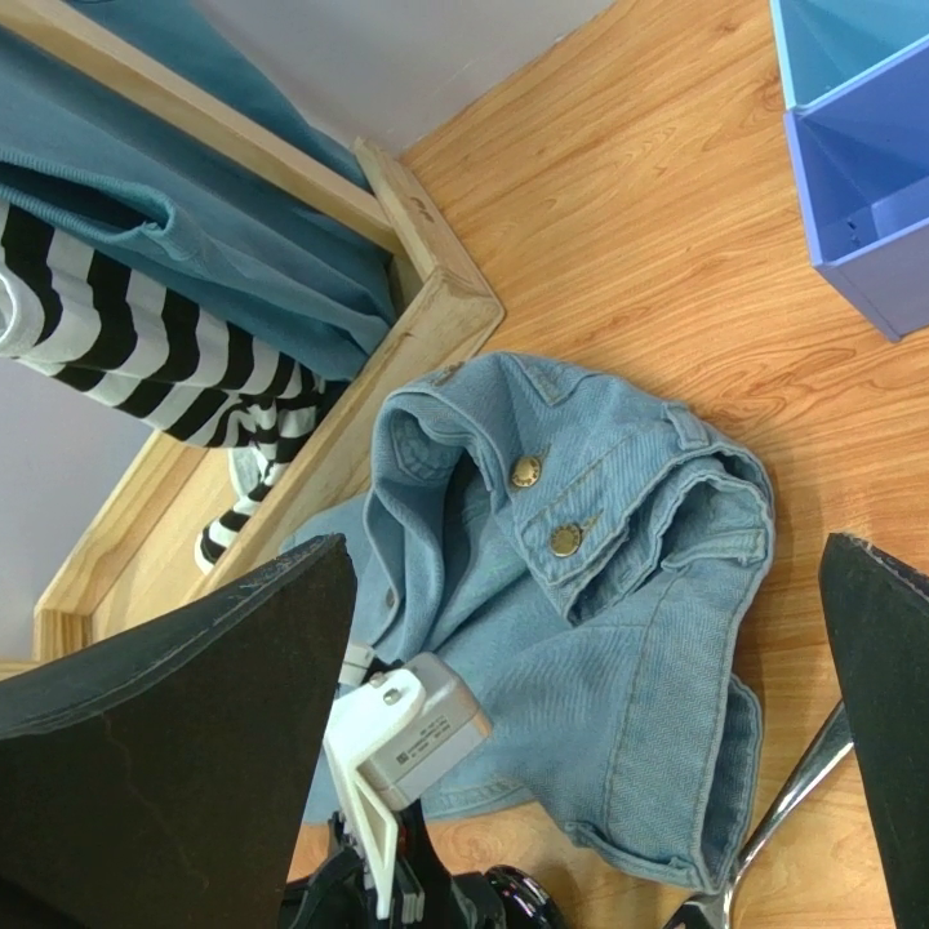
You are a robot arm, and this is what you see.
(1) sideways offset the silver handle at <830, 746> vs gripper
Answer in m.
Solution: 0.093 meters to the right
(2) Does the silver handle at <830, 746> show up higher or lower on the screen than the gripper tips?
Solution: lower
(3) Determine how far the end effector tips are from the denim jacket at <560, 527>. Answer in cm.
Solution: 25.1 centimeters
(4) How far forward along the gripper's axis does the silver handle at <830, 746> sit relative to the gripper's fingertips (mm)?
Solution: 36 millimeters
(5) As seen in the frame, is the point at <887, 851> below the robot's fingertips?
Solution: yes
